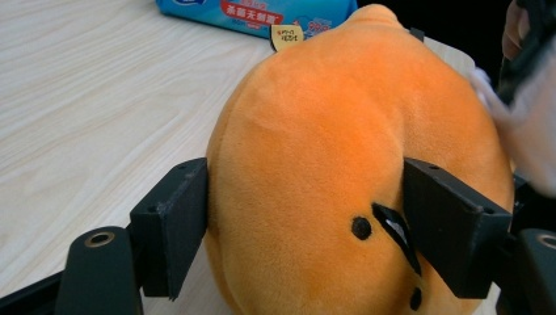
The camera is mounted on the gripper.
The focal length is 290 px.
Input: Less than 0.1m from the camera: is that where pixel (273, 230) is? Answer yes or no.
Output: Yes.
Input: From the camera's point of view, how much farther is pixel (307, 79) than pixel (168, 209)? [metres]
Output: 0.022
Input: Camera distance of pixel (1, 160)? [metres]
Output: 0.151
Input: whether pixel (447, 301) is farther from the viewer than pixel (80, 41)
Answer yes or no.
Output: No.
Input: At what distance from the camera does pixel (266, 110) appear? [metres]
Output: 0.085
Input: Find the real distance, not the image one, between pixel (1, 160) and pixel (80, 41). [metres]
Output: 0.127
